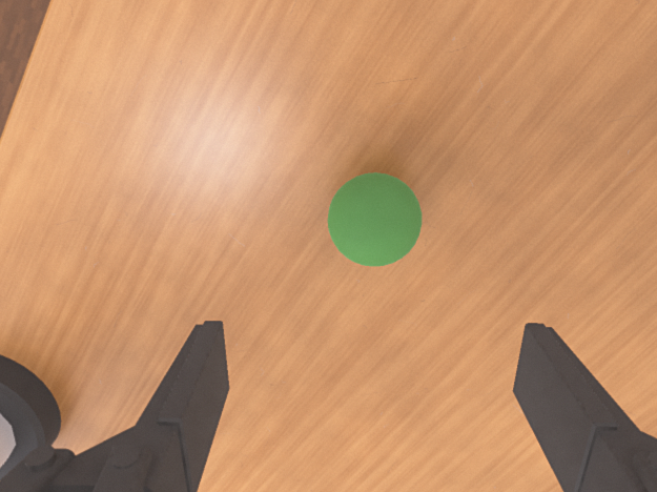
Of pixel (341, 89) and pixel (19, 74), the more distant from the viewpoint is pixel (19, 74).
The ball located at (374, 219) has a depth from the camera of 19.4 centimeters.
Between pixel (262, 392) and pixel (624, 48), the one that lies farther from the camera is pixel (262, 392).
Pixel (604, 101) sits 21.0 centimeters from the camera.
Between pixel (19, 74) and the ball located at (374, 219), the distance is 127.3 centimeters.
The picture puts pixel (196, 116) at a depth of 22.1 centimeters.
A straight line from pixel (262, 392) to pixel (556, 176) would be 20.2 centimeters long.
